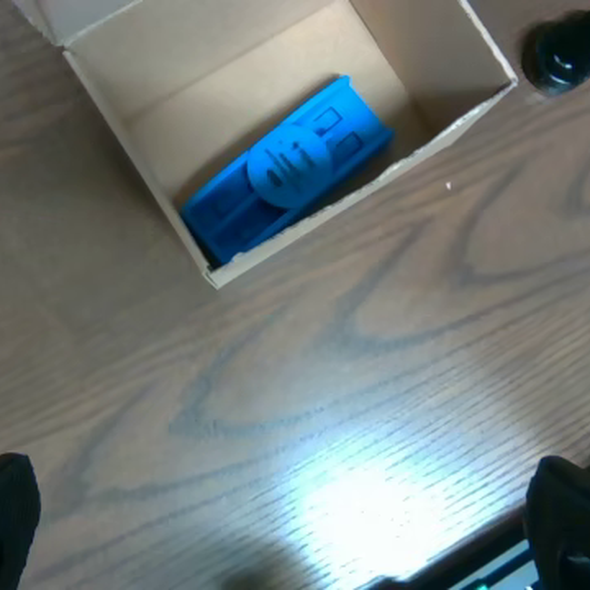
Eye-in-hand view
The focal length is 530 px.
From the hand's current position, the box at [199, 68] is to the left.
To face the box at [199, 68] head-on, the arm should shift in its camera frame up.
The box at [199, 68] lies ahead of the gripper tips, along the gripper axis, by 324 mm.
